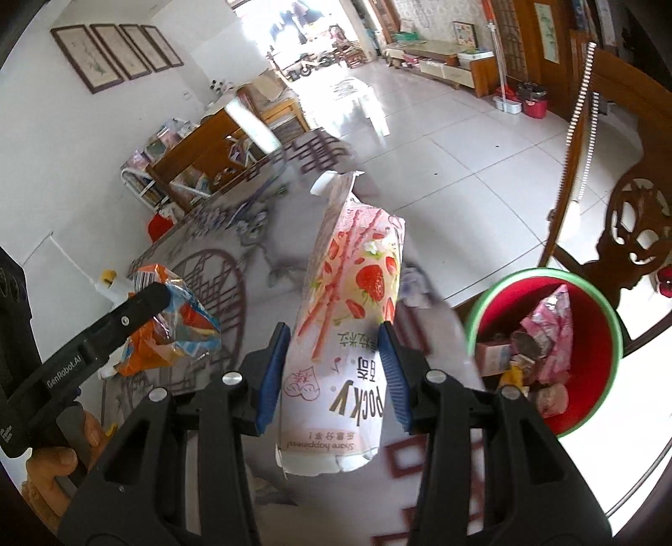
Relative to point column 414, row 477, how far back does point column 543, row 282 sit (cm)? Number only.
12.0
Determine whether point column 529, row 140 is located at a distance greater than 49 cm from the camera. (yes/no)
Yes.
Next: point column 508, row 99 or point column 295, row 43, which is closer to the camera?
point column 508, row 99
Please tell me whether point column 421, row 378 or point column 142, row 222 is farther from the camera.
point column 142, row 222
